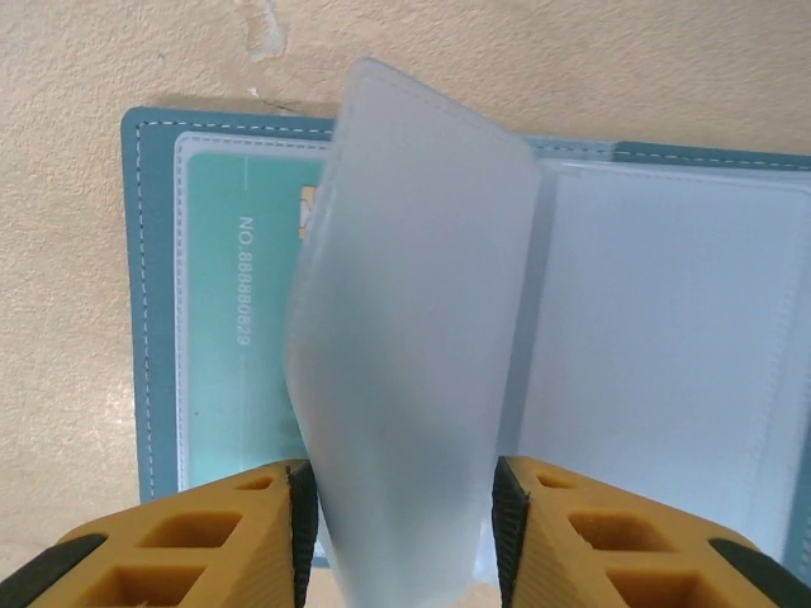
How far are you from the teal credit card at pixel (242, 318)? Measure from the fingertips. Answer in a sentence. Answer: Right now, the teal credit card at pixel (242, 318) is 4.8 centimetres from the gripper tips.
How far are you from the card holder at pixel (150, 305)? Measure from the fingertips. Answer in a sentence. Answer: Right now, the card holder at pixel (150, 305) is 6.7 centimetres from the gripper tips.
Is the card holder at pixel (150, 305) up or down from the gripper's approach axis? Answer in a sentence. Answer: In the tool frame, pointing straight at the card holder at pixel (150, 305) requires the gripper to move up.
